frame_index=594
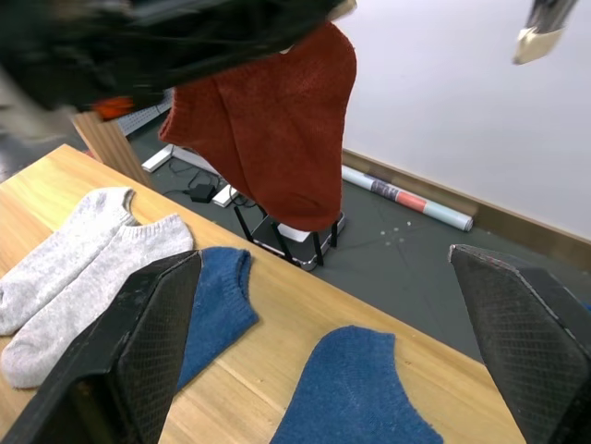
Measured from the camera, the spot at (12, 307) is 33.8 cm away.
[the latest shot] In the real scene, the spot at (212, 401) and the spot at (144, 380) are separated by 22.9 cm, point to point.
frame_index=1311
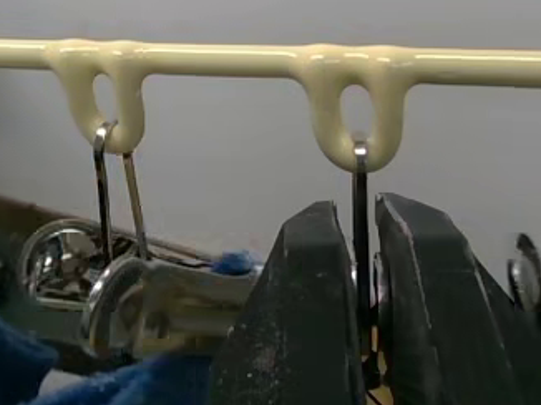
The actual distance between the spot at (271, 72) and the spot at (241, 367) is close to 7.1 cm.
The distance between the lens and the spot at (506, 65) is 11.3 cm.
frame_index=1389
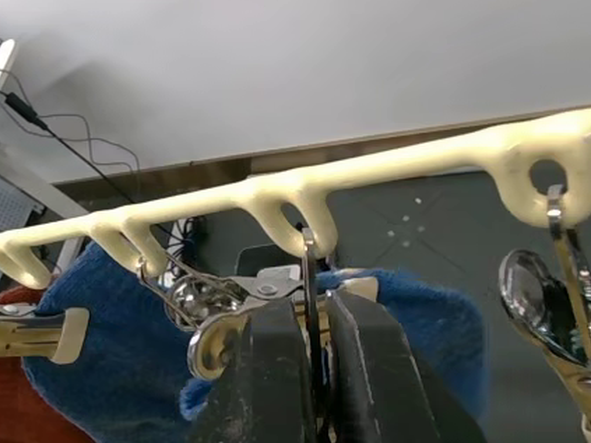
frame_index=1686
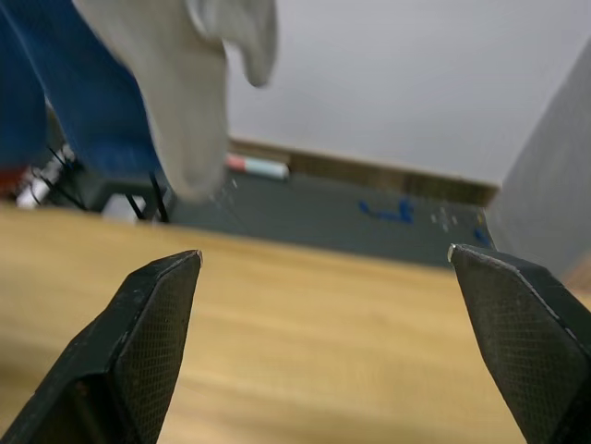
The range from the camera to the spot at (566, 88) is 79.4 cm.
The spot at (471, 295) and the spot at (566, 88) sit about 94.8 cm from each other.
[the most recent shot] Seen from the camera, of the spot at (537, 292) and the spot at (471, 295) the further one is the spot at (471, 295).
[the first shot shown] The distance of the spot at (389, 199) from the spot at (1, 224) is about 113.3 cm.
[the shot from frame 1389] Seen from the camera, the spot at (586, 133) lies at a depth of 7.6 cm.
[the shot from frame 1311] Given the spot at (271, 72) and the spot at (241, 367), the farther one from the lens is the spot at (271, 72).
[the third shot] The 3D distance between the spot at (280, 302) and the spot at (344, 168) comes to 2.7 cm.
